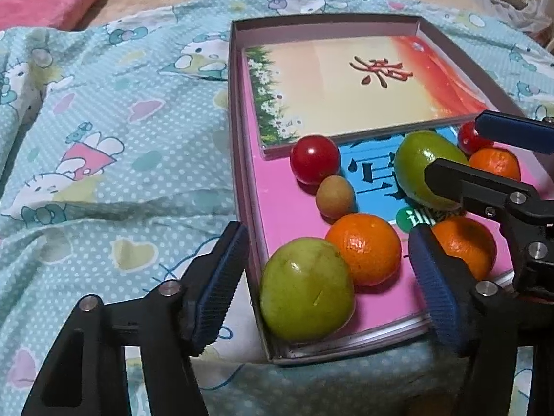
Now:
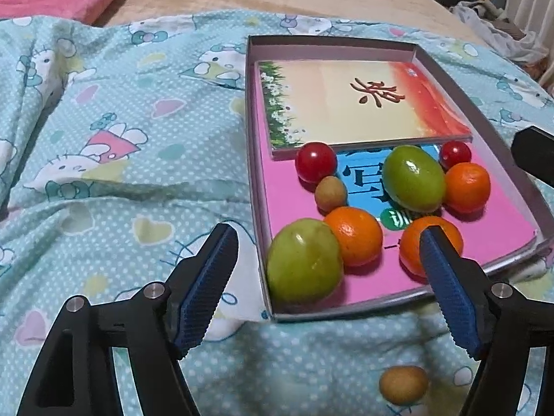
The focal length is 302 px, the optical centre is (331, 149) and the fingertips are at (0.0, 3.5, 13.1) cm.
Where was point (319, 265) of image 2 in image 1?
[322, 298]
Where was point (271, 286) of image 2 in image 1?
[267, 323]
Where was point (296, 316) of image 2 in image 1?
[300, 360]
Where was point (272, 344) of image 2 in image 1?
[274, 393]
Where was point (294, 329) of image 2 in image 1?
[298, 375]
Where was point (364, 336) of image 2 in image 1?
[385, 373]
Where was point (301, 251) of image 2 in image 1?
[298, 285]
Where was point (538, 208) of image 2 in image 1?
out of view
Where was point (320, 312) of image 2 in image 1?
[329, 353]
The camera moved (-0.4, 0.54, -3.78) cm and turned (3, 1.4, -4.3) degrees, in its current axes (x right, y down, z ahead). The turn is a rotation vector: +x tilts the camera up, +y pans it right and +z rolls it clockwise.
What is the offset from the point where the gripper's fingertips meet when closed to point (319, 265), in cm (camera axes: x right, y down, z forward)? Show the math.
Same point in image 1: (322, 298)
Lens distortion: too large to triangulate
Depth by eye ≈ 13.8 cm
Right of the camera ≈ -0.6 cm
Down from the camera ≈ 5.5 cm
Offset = (right, down, depth) - fingertips = (-0.6, 5.5, 13.8) - (0.0, 3.5, 13.1) = (-0.6, 2.0, 0.7) cm
Between the fingers? no
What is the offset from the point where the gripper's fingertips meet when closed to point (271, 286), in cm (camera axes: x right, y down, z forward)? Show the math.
Same point in image 1: (267, 323)
Lens distortion: too large to triangulate
Depth by eye ≈ 14.0 cm
Right of the camera ≈ -3.0 cm
Down from the camera ≈ 6.9 cm
Offset = (right, down, depth) - fingertips = (-3.0, 6.9, 14.0) - (0.0, 3.5, 13.1) = (-3.0, 3.4, 0.9) cm
Between the fingers? no
